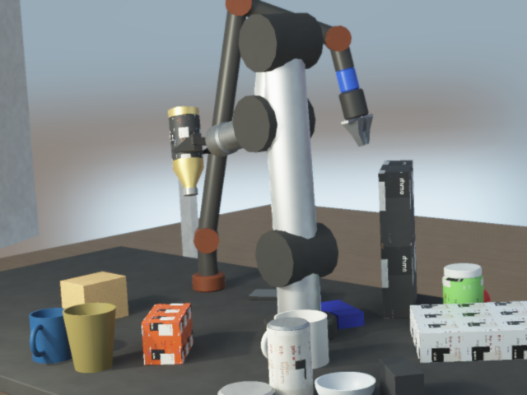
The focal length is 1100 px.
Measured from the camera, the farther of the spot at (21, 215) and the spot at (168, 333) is the spot at (21, 215).
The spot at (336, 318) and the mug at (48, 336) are 1.7 feet apart.
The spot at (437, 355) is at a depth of 6.0 feet.
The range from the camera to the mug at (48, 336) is 6.4 feet.
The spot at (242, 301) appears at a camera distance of 7.6 feet.
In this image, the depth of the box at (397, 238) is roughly 6.9 feet.
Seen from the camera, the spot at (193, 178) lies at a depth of 7.2 feet.
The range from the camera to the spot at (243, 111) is 6.5 feet.
